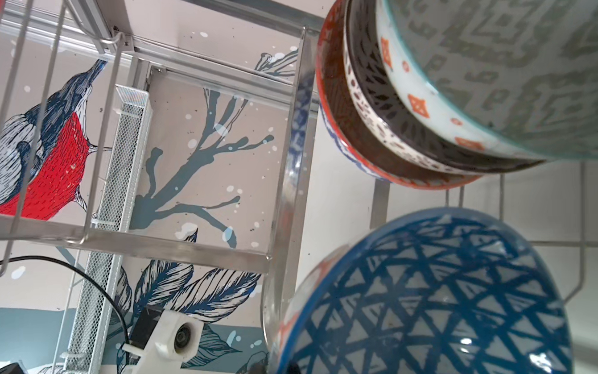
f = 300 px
<question>How far does the camera sit from pixel (334, 93)?
[1] 680 mm [2] 253 mm [3] 415 mm [4] 155 mm</question>
<answer>4</answer>
<question>Give me the depth of pixel (432, 188).
[1] 87 mm [2] 157 mm</question>
<answer>2</answer>
<question>Which has the lower depth value, pixel (11, 270) or pixel (589, 262)?
[1] pixel (589, 262) [2] pixel (11, 270)</question>
<answer>1</answer>
<question>Say the depth of pixel (66, 123).
[1] 119 mm [2] 251 mm [3] 527 mm [4] 57 mm</question>
<answer>3</answer>
